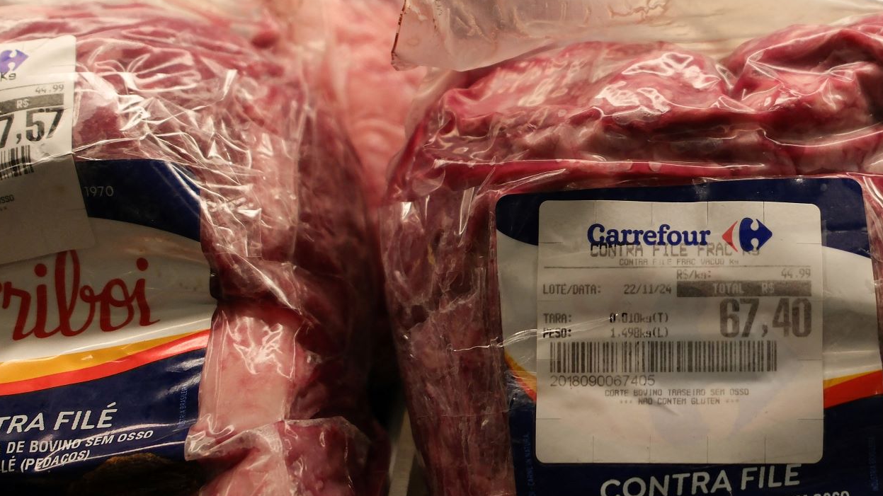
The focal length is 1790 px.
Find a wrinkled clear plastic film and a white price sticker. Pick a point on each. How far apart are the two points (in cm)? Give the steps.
Wrinkled clear plastic film: pixel (586, 1), depth ≈ 40.3 cm
White price sticker: pixel (680, 331), depth ≈ 38.2 cm
Difference across the image ≈ 7.5 cm
Depth difference = 40.3 - 38.2 = 2.1 cm
Straight-line distance = √(difference across the image² + depth difference²) = √(7.5² + 2.1²) = 7.8 cm
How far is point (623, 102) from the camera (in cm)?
38.8
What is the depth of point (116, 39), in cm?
40.1
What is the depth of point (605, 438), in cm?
37.9
